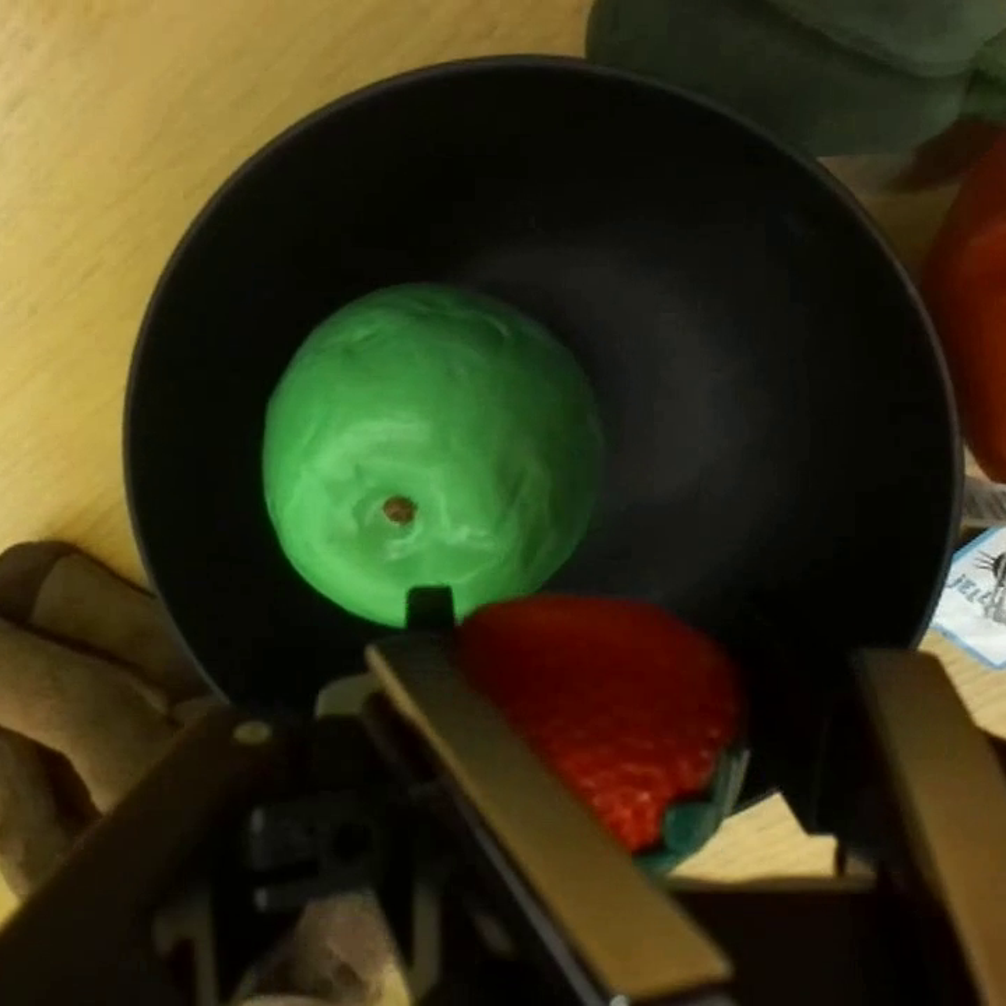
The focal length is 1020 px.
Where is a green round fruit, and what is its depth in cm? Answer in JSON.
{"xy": [429, 417], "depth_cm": 20.6}
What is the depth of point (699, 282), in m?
0.242
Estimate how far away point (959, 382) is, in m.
0.197
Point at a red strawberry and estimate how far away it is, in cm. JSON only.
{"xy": [609, 682], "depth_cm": 13.6}
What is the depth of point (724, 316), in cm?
24.5
